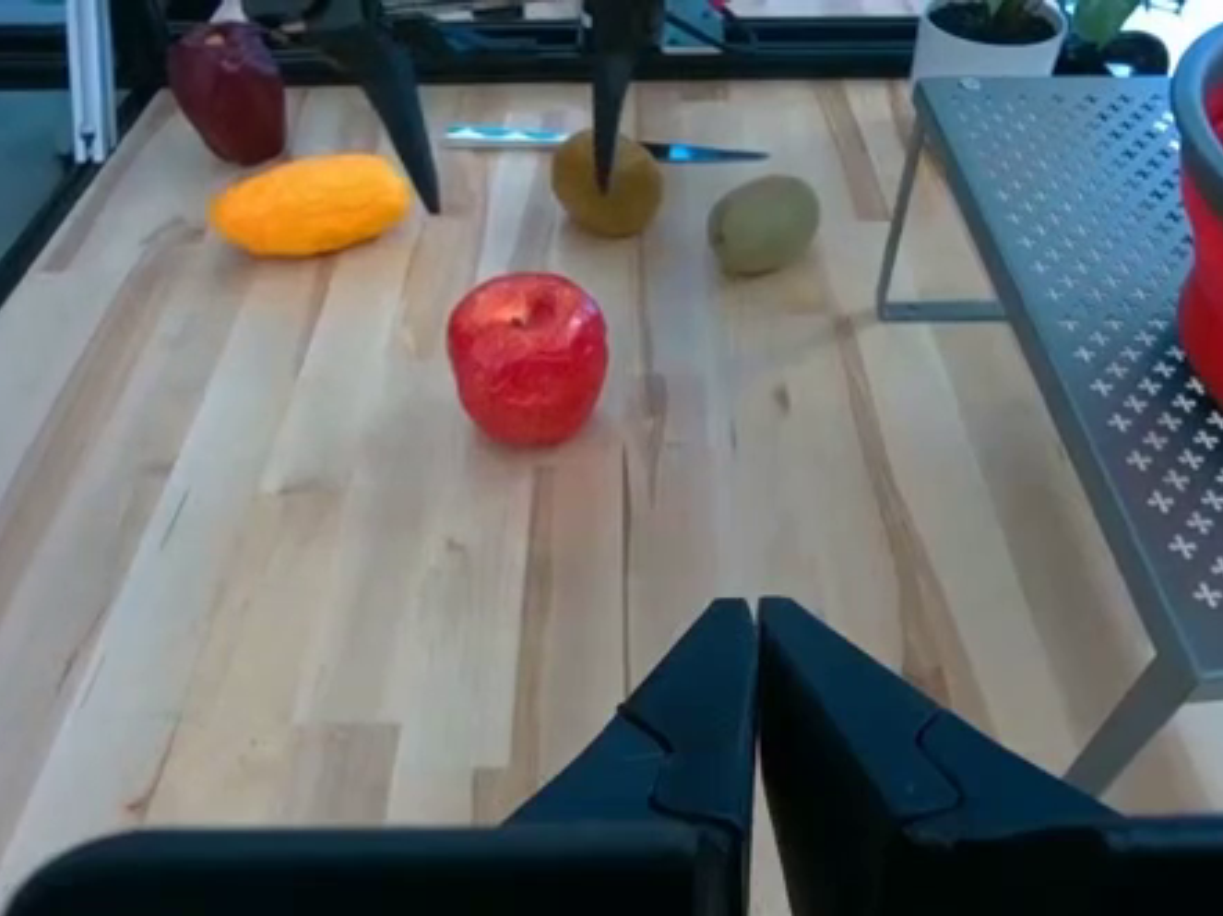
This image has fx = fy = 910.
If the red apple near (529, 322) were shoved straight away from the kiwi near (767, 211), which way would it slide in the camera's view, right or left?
left
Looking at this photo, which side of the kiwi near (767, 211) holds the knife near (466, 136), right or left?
left
